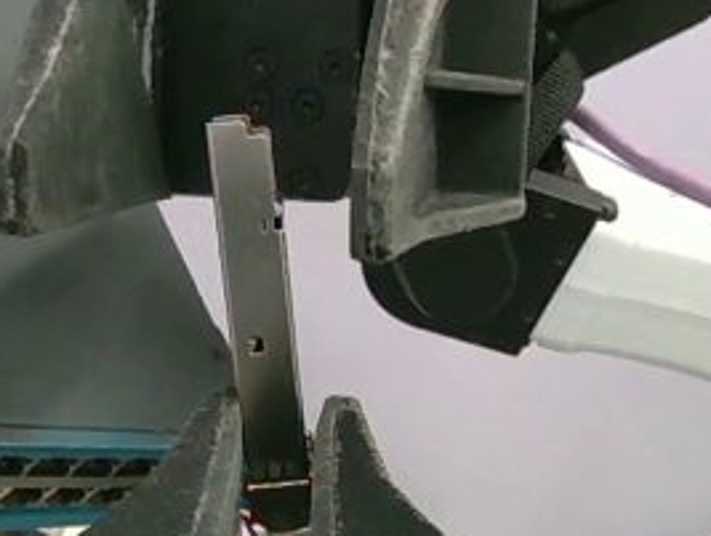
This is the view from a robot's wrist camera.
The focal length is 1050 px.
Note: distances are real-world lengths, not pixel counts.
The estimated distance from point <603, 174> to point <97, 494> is 0.185 metres.
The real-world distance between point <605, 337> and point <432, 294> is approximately 0.069 metres.
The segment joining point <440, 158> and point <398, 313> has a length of 0.140 metres.
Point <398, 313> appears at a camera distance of 0.323 metres.
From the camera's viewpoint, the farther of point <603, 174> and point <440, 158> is point <603, 174>.
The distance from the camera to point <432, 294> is 0.309 metres.
